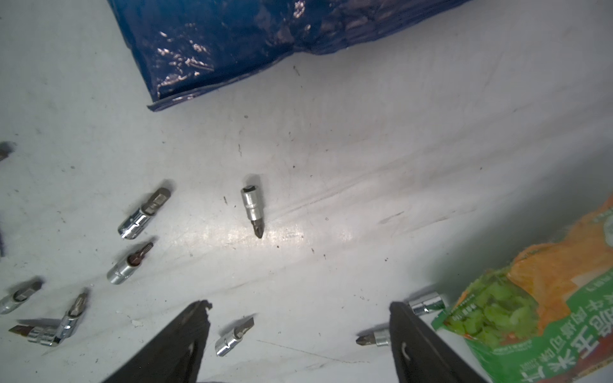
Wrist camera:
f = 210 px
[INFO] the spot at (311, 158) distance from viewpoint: 126 mm.
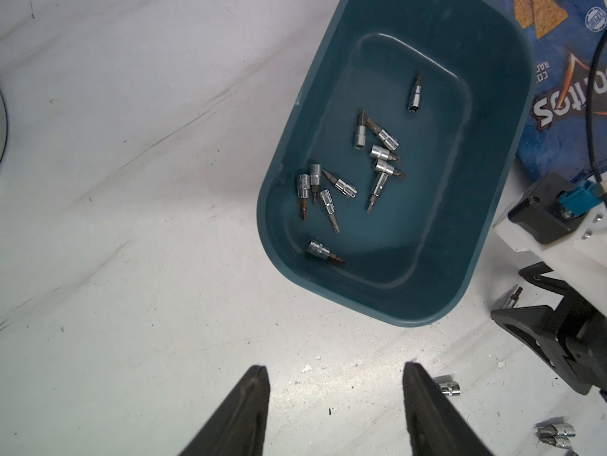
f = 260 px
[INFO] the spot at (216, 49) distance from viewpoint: 230 mm.
